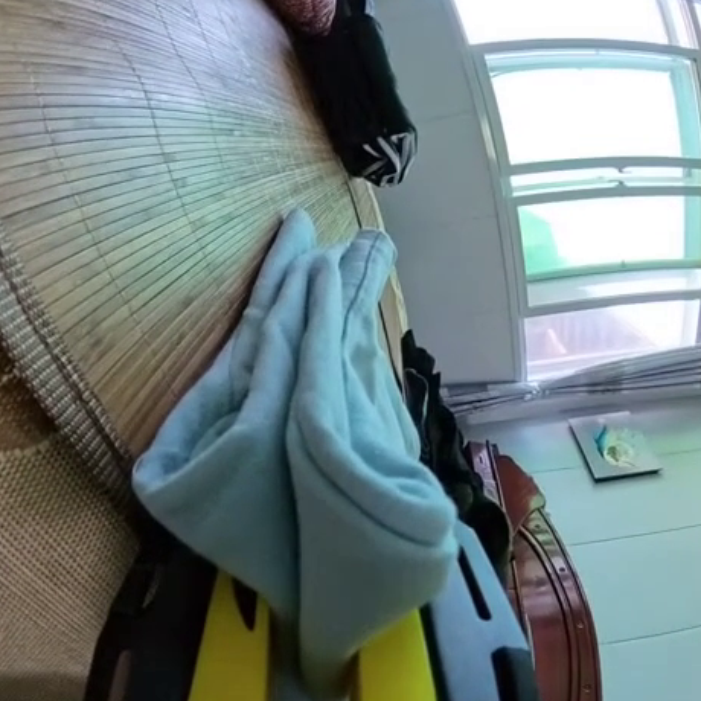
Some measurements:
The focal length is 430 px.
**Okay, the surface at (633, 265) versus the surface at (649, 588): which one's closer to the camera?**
The surface at (649, 588)

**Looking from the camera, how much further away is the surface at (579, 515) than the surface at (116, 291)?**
313 cm

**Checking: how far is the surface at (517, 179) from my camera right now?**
377 cm

